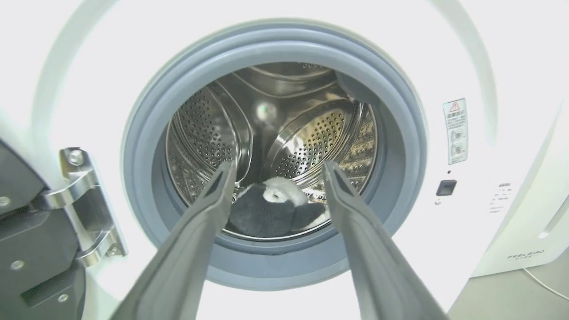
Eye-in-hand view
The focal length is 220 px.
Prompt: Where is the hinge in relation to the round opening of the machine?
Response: The metal hinge is to the left of the round opening.

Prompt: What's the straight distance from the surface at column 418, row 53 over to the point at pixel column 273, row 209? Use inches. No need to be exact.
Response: approximately 12 inches

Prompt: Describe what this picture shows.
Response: Two gripper fingers point toward the open round doorway of a white front-loading washing machine, with a dark and light soft-looking item lying at the bottom of its metal drum.

